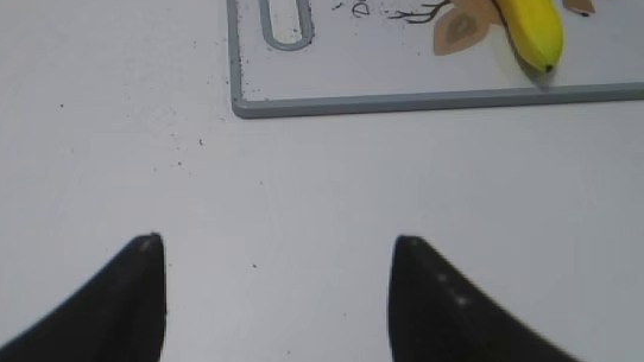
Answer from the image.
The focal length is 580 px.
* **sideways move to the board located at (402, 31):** Right: 0.10 m.
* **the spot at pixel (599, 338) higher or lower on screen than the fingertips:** Lower.
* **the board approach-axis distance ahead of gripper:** 0.36 m.
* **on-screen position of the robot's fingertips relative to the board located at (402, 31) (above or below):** Below.
